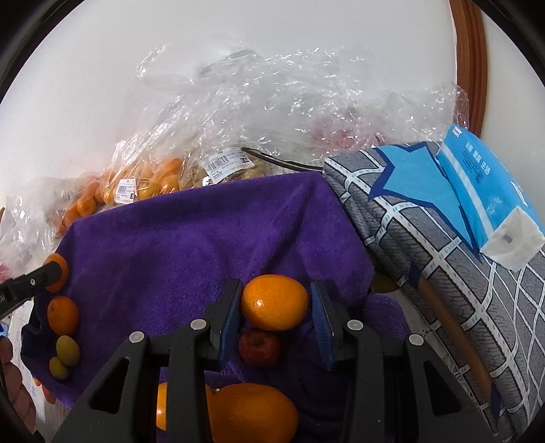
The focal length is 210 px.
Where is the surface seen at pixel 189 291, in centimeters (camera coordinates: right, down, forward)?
(-6.6, 4.5, 14.5)

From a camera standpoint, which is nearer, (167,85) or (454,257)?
(454,257)

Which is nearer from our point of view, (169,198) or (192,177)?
(169,198)

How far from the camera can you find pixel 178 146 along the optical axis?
256 mm

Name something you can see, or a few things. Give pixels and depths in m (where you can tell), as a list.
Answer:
- large orange fruit (254,412)
- grey patterned cushion (443,256): 0.093 m
- blue tissue pack (491,198)
- small red fruit (260,348): 0.097 m

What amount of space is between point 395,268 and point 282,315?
0.287ft

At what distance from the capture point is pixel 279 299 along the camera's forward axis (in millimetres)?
102

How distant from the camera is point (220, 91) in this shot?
24.1 cm

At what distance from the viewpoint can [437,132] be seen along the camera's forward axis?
0.235 metres

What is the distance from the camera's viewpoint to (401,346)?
65mm

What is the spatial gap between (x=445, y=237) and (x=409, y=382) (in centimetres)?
10.4

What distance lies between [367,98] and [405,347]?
1.057ft

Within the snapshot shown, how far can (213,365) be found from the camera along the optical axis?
0.211 ft

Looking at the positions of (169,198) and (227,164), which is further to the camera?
(227,164)

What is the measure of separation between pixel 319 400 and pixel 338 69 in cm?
36.8

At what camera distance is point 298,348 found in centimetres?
10.6

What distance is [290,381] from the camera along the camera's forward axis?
9.4 cm

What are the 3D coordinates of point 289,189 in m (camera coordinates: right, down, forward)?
(0.011, -0.036, 0.178)
